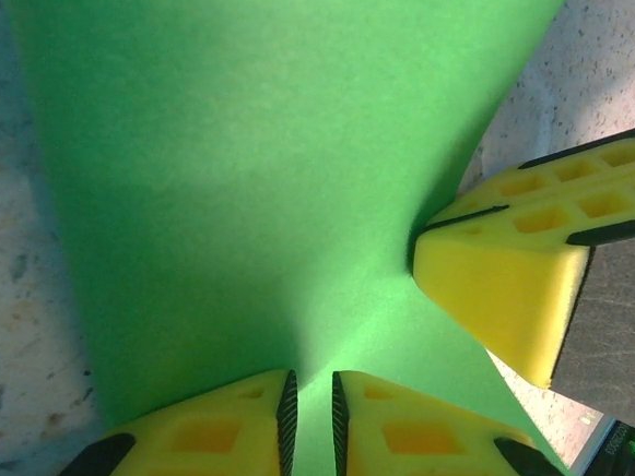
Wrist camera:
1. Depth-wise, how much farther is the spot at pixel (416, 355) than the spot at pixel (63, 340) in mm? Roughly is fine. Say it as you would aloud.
sixty millimetres
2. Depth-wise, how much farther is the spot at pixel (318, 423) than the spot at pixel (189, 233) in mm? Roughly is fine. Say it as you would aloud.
thirty-five millimetres
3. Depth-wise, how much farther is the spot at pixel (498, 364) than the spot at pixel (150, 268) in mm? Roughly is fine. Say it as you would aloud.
one hundred five millimetres
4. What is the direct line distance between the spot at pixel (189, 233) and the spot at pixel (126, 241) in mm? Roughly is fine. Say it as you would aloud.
ten millimetres
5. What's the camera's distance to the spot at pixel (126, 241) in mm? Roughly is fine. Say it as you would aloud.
sixty millimetres
